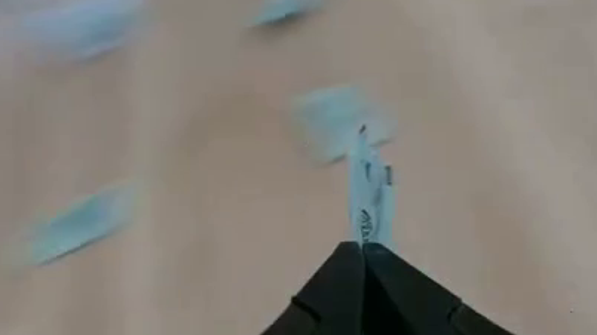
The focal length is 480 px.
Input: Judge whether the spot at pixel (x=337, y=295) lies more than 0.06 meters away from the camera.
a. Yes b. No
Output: a
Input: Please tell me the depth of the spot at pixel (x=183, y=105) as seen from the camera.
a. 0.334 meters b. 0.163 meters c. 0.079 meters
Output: a
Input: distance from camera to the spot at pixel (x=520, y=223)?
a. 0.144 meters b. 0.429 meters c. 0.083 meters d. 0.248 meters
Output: d
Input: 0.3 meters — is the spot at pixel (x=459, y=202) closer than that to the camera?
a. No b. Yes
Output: b
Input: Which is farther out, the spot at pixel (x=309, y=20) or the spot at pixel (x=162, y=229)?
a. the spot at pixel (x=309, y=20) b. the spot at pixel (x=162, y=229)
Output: a
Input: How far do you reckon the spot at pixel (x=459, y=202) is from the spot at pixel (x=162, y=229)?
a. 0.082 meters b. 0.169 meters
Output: b
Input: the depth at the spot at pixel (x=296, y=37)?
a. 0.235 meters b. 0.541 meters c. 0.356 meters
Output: c
